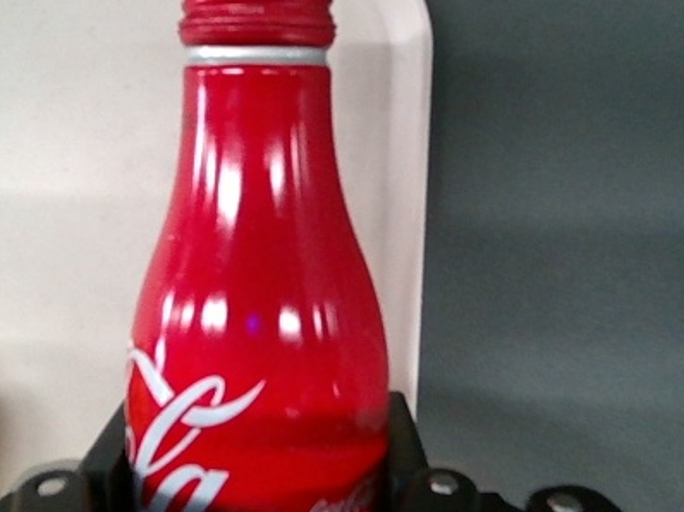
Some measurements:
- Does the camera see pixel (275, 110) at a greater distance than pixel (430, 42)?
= no
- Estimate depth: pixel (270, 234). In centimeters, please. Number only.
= 11
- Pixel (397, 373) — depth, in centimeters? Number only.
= 19
